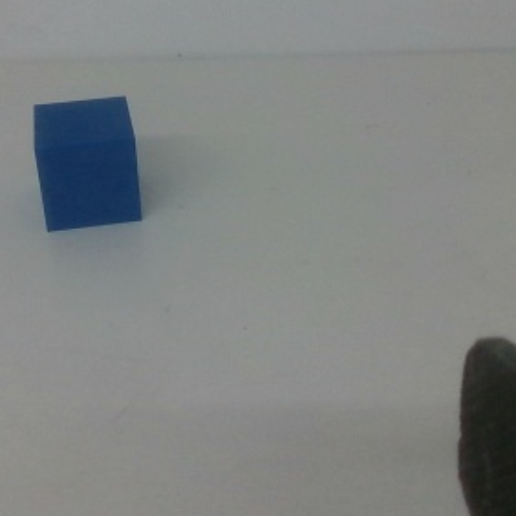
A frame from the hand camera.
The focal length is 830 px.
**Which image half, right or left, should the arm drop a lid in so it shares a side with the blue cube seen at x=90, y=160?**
Left

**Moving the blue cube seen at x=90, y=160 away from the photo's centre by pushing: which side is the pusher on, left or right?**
Right

